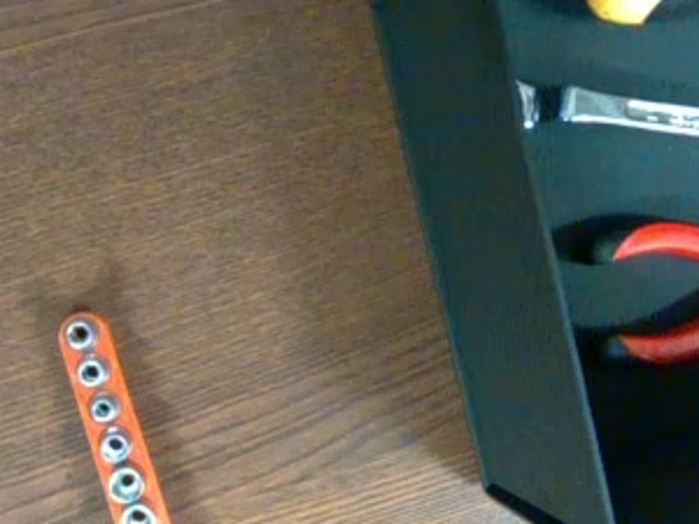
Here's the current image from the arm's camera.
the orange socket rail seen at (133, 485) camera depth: 23 cm
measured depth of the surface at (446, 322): 27 cm
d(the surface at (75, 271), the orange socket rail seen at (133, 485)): 7 cm
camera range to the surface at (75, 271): 25 cm
